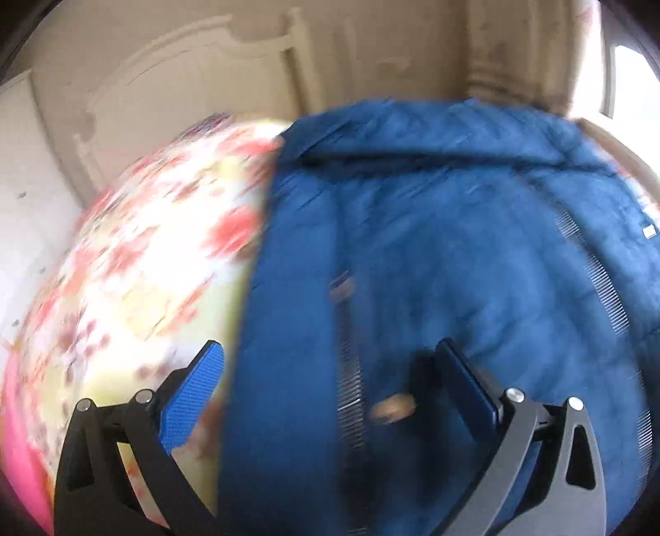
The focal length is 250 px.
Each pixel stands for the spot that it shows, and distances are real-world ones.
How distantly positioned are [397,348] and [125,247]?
0.279m

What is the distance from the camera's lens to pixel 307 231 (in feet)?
0.617

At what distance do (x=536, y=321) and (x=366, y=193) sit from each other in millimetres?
166

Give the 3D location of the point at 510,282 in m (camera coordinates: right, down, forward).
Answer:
(0.107, 0.005, 0.123)

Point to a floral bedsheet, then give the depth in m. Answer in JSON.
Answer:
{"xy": [136, 264], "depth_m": 0.199}

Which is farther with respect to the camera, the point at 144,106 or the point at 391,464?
the point at 144,106

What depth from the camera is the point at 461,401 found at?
3.12 inches

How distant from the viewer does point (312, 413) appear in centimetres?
10.7

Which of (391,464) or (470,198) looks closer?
(391,464)

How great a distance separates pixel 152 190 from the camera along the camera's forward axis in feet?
0.920

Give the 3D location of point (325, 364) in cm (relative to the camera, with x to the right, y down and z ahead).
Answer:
(-0.2, 4.6, 12.3)

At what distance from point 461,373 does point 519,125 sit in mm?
318

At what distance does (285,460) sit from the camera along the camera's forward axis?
0.092m

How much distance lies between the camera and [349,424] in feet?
0.333

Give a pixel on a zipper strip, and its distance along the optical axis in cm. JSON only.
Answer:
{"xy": [351, 395], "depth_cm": 11.1}

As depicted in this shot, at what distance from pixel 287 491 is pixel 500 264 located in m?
0.169

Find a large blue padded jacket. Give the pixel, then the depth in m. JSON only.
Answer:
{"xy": [432, 255], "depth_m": 0.150}

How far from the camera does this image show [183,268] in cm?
21.1

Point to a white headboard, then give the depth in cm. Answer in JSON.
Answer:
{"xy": [186, 82], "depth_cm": 80.3}

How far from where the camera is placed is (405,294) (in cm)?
14.0

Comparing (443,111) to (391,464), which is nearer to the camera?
(391,464)
